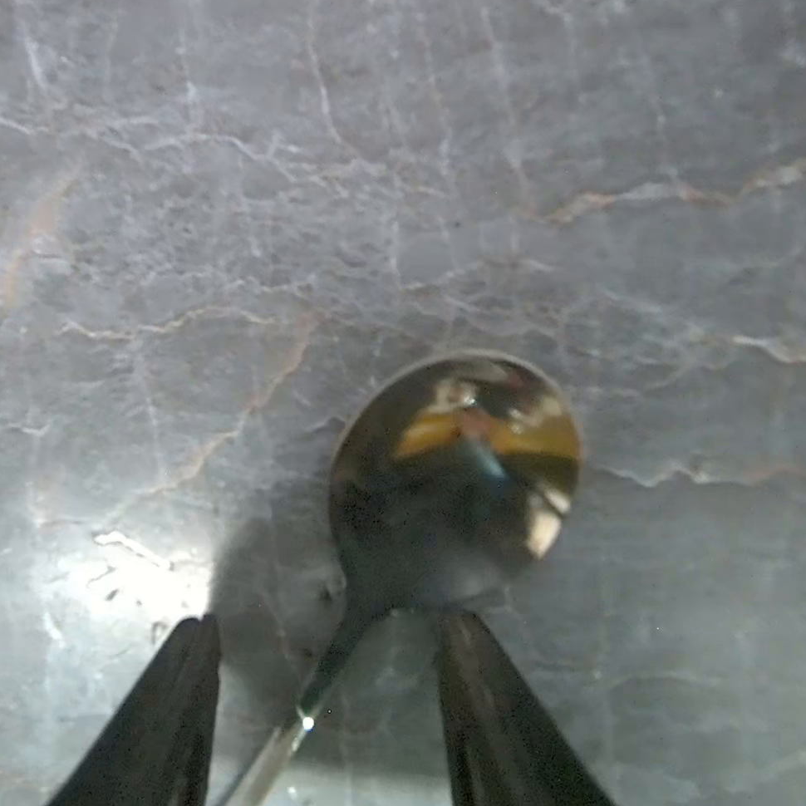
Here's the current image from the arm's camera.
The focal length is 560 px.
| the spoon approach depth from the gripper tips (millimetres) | 11 |
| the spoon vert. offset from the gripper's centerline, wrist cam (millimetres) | 28 up |
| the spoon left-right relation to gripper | right |
